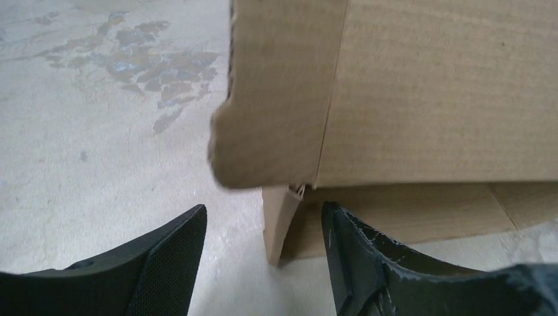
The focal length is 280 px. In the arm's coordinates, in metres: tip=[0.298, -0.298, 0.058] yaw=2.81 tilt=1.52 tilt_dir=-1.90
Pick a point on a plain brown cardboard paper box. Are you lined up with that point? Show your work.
Plain brown cardboard paper box: pixel (394, 92)
Going straight down, the gripper lands at: (267, 233)
Error right in the picture ≈ 0.038 m
Error up in the picture ≈ -0.006 m (measured parallel to the ground, though from here the point appears above the landing spot)
Picture right, in the arm's axes = (cos(yaw), sin(yaw)) = (cos(2.81), sin(2.81)) = (-0.946, 0.326)
Picture up, in the arm's axes = (-sin(yaw), cos(yaw)) = (-0.326, -0.946)
Move = error right * picture right + error up * picture up = 0.038 * (-0.946, 0.326) + (-0.006) * (-0.326, -0.946) = (-0.034, 0.018) m
New position = tip + move = (0.298, -0.298) + (-0.034, 0.018) = (0.264, -0.280) m
Length of the move = sqrt((-0.034)^2 + 0.018^2) = 0.038 m
Lined up (within 0.02 m)? 0.038 >= 0.02, so no
